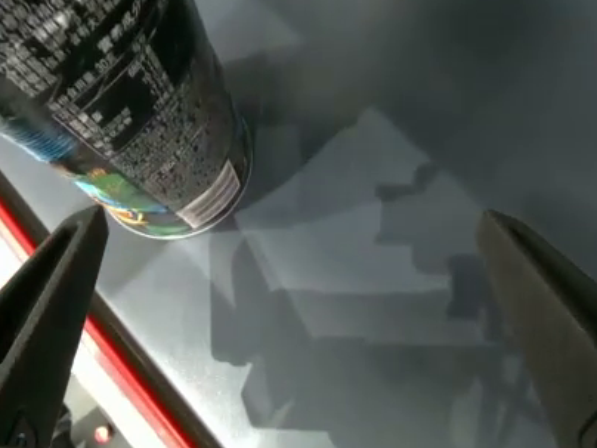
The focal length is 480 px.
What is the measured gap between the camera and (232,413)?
19.8 cm

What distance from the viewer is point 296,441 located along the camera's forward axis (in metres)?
0.196

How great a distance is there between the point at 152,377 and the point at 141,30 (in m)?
0.157

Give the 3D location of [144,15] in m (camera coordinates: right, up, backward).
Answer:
(-0.030, 0.041, -0.093)

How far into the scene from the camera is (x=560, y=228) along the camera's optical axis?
8.55 inches

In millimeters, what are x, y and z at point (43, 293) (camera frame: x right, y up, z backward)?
(-48, -13, -86)

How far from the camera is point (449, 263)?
8.41 inches

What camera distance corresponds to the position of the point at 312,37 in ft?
0.794

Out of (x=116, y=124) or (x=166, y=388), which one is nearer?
(x=116, y=124)

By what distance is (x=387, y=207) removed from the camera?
8.67 inches

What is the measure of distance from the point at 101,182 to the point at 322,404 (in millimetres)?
128

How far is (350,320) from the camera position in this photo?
0.681 feet

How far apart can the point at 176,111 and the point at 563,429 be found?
11.0 cm

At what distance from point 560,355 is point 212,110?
110mm

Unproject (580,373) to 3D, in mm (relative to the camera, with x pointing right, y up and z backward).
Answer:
(49, -26, -87)

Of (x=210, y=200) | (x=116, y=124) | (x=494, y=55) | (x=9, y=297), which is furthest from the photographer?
(x=494, y=55)

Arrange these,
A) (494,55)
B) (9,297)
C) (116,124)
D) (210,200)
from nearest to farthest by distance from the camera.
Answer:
(9,297)
(116,124)
(210,200)
(494,55)

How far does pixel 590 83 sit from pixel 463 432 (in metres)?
0.167

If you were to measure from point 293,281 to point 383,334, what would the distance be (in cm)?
4.4

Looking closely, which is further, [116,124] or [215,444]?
[215,444]

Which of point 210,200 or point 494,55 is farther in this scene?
point 494,55

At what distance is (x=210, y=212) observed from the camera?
199 millimetres

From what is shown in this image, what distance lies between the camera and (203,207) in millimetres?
190
